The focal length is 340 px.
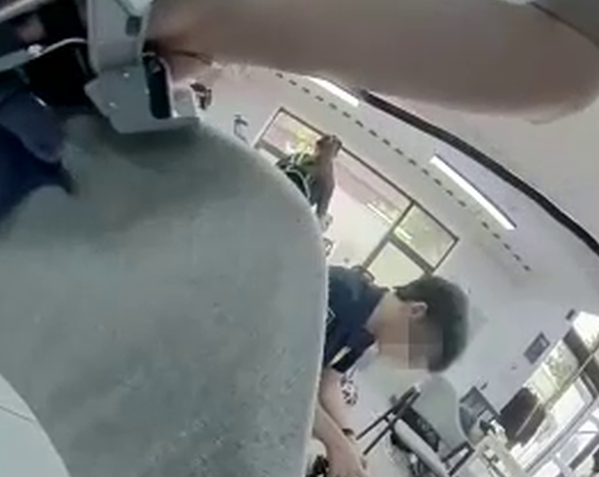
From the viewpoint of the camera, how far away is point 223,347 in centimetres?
18.6

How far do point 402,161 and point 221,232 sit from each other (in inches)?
200.15

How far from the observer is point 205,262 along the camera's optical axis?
204 millimetres

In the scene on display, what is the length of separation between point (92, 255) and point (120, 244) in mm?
23

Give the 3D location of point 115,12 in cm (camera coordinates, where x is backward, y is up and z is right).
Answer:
(-15.0, 11.9, -7.8)

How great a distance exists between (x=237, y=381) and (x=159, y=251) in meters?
0.10

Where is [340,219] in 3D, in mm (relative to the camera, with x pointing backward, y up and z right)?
(-4858, 251, 532)

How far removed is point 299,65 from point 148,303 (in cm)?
17.6

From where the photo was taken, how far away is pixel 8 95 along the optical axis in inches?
6.69

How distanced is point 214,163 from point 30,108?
0.432ft

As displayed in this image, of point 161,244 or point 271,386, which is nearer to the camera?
point 271,386

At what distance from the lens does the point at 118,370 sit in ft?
0.62

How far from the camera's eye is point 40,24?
146mm

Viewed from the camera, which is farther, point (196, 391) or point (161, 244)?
point (161, 244)

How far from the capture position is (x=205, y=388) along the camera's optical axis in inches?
6.96

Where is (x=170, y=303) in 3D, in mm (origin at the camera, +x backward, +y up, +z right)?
(-198, -38, -75)

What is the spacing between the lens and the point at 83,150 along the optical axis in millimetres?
213

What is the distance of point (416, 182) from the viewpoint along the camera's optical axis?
4.99 metres

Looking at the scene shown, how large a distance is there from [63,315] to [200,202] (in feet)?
0.42

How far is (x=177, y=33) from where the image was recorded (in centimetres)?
18.7
